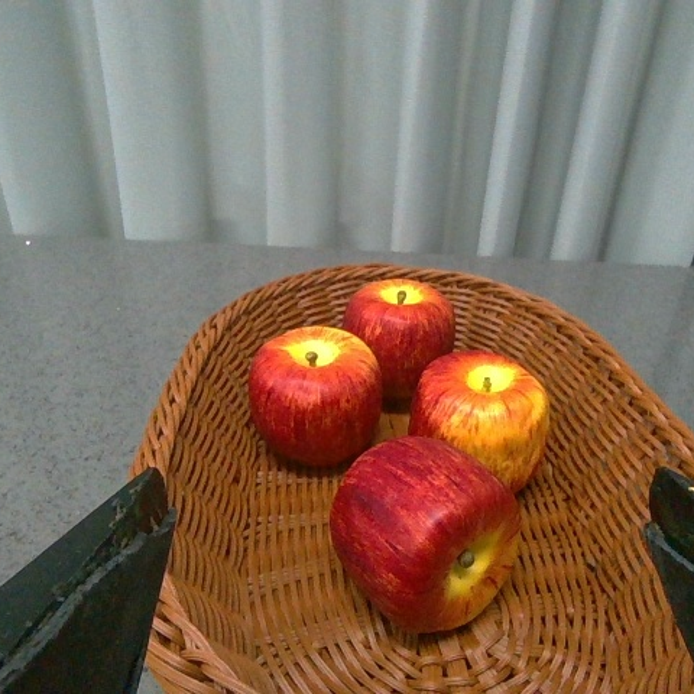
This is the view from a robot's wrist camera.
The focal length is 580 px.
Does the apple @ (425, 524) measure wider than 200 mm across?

No

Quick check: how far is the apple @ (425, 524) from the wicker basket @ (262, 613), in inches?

My estimate is 3.4 in.

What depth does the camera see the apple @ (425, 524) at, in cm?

Roughly 19.6 cm.

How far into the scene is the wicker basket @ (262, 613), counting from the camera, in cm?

23.3 cm.

